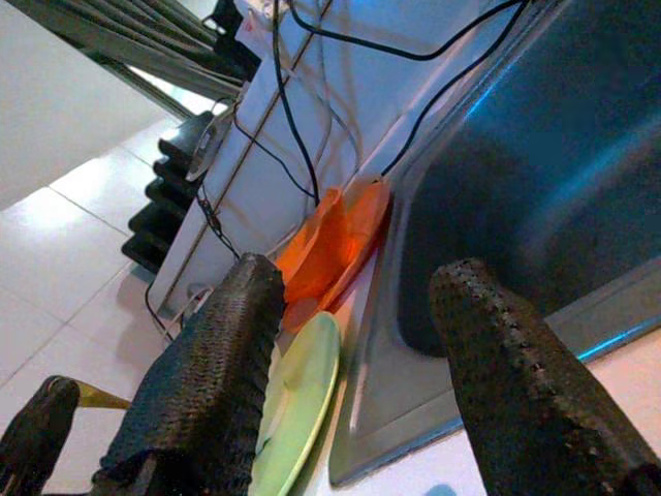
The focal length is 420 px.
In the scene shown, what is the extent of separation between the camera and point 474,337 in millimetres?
80

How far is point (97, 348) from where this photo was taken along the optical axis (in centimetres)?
83.5

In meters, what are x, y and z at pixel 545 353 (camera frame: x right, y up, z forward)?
(0.035, -0.018, 0.066)

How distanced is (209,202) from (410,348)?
20.53 inches

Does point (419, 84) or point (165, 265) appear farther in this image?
point (165, 265)

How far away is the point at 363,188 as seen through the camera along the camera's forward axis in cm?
60.0

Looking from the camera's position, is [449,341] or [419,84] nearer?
[449,341]

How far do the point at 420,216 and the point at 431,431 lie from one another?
0.915 ft

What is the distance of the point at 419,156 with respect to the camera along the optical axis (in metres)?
0.502

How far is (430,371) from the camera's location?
23.0 centimetres

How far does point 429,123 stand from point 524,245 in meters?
0.200

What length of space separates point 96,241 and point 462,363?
3.449ft

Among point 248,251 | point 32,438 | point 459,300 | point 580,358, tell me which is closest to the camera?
point 459,300

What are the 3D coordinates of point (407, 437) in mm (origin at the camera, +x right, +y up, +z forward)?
(39, -97, 205)

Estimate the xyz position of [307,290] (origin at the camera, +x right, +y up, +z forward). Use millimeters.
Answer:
(-27, -58, 493)

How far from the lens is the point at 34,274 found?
2.821ft

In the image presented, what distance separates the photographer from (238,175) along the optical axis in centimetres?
67.7

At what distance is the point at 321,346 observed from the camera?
1.231 ft

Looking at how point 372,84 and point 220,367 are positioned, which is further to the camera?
point 372,84

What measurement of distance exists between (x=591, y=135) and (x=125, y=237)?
3.194 ft

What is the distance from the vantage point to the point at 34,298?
2.735 feet

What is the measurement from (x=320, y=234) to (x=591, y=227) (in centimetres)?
28.0

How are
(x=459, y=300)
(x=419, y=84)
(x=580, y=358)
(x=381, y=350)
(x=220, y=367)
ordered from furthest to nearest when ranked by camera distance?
(x=419, y=84) → (x=381, y=350) → (x=580, y=358) → (x=459, y=300) → (x=220, y=367)
